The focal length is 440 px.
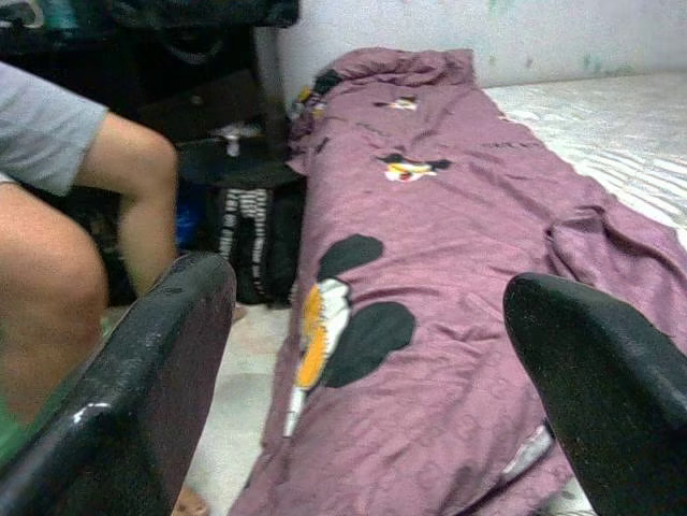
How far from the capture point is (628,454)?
64 mm

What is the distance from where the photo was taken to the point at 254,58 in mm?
1038

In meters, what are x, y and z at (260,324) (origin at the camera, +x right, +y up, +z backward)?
(-0.221, -0.174, -1.125)

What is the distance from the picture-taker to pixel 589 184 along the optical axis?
65.9cm

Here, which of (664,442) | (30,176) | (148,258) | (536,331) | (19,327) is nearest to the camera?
(664,442)

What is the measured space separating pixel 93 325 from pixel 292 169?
2.388 ft

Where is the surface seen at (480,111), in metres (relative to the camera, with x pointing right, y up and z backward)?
(0.326, 0.353, -1.056)

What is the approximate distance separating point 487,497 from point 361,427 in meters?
0.098

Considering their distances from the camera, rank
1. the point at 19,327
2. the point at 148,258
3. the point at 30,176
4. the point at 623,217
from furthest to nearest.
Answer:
the point at 148,258, the point at 30,176, the point at 19,327, the point at 623,217

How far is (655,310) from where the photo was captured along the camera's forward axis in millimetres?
342

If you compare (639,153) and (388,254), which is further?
(639,153)

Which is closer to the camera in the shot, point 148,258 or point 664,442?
point 664,442

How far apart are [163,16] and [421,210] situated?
0.742 meters

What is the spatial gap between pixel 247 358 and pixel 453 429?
81.1 centimetres

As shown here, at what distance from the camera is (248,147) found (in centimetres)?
116.4

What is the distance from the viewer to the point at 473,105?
3.603ft

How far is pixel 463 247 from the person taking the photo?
0.509 meters

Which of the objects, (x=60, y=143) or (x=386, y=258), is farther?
(x=60, y=143)

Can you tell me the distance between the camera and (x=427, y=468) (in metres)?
0.267

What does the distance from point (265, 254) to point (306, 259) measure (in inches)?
19.06

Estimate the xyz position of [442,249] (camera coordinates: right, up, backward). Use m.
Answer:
(0.113, 0.008, -0.512)

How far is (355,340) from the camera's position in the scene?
416mm

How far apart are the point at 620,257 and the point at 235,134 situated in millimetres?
974
